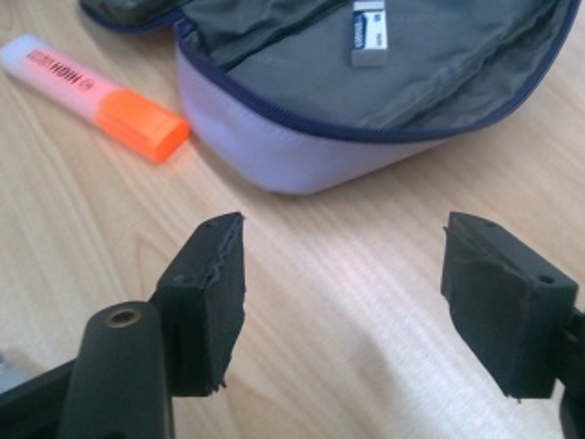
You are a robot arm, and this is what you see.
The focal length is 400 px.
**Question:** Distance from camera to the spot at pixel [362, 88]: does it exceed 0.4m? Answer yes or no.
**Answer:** No

